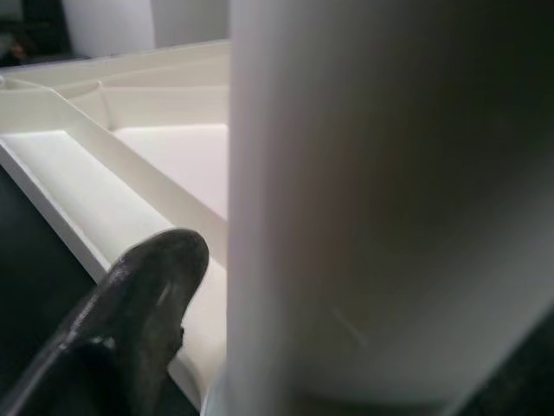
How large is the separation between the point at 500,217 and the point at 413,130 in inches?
1.11

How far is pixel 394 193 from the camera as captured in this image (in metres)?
0.07

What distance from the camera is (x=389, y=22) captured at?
0.212ft

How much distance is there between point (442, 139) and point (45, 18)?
1.14 metres

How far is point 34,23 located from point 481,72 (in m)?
1.14

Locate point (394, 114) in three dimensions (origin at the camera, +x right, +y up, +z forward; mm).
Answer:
(22, 16, 66)

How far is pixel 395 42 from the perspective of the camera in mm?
64

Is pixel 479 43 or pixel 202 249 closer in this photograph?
pixel 479 43

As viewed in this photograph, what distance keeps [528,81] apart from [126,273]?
0.08 metres

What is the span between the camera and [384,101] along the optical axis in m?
0.07

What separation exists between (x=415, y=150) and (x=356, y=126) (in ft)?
0.04

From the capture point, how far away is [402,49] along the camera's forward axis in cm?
6.4

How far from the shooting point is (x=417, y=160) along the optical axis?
6.6 centimetres

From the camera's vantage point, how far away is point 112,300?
0.06 meters

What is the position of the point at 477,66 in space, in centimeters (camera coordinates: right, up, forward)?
(3.4, 2.3, 6.0)

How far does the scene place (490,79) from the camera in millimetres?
60

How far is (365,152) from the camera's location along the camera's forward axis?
0.07m

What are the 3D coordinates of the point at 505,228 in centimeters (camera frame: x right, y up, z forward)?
(4.9, -0.6, 7.5)

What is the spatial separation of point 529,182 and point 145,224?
154mm
